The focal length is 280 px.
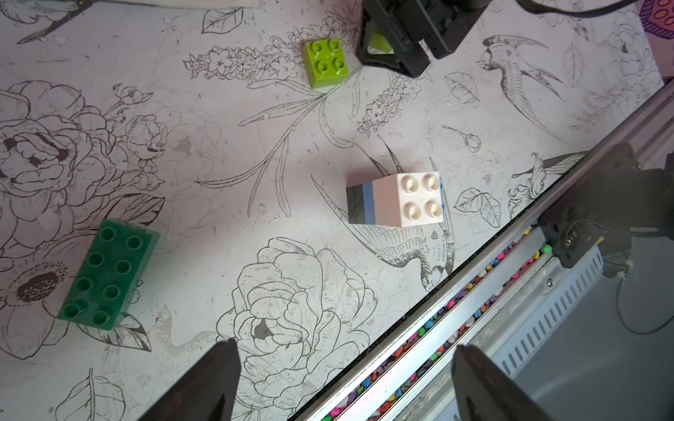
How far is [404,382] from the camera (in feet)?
0.908

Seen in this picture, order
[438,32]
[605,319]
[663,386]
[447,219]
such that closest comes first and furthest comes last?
[438,32] → [447,219] → [605,319] → [663,386]

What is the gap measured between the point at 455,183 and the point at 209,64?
25.7cm

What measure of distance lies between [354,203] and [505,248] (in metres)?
0.195

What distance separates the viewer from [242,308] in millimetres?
239

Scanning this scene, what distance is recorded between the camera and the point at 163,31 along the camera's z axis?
0.226 meters

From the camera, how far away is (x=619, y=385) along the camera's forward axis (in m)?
0.365

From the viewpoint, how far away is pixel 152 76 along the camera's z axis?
0.732ft

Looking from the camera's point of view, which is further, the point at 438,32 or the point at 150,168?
the point at 150,168

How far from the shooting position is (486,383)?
74 millimetres

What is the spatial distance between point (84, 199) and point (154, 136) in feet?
0.201

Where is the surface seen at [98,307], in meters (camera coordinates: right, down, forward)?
(-0.154, 0.058, 0.195)

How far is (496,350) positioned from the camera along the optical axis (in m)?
0.307

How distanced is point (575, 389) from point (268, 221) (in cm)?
41.0

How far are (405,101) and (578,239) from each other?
268 millimetres

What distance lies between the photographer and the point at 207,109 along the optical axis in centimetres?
23.4

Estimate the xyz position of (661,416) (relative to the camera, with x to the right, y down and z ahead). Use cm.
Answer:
(45.3, 26.7, 38.8)

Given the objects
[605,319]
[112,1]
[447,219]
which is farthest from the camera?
[605,319]

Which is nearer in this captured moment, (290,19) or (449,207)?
(290,19)

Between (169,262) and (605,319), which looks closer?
(169,262)

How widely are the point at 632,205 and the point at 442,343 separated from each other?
266mm

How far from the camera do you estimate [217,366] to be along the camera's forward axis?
84mm

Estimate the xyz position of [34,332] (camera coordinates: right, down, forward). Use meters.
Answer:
(-0.201, 0.076, 0.201)
